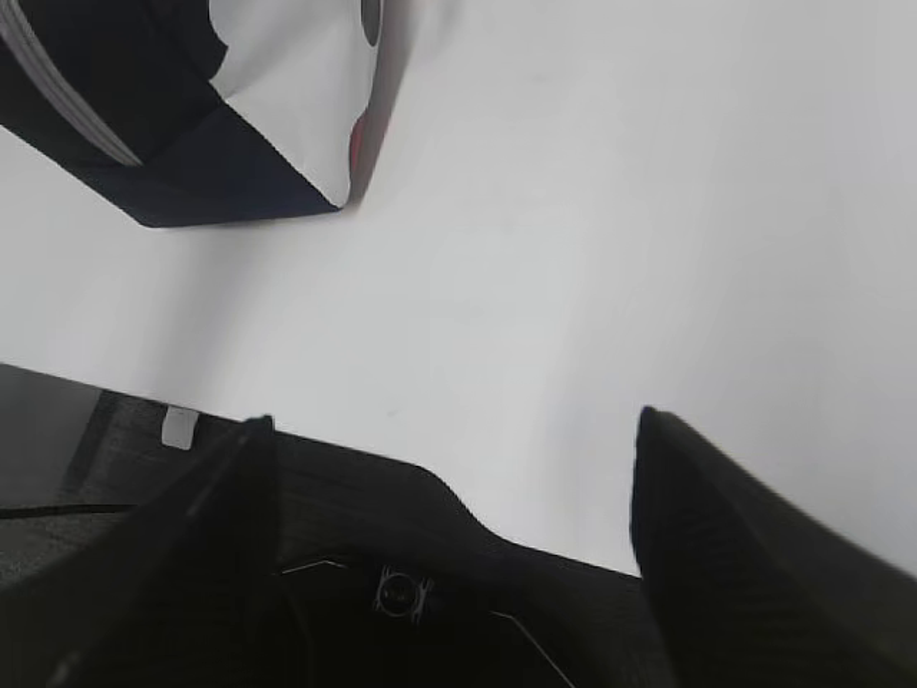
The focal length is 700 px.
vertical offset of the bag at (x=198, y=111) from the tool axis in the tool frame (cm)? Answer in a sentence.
On the wrist cam picture, the bag at (x=198, y=111) is away from where the fingers aim, vertically, by 2.1 cm up.

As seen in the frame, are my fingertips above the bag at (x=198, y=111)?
No.

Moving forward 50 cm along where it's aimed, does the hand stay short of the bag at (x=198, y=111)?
no

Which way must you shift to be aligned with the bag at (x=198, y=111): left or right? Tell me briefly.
The bag at (x=198, y=111) is positioned to the gripper's left.

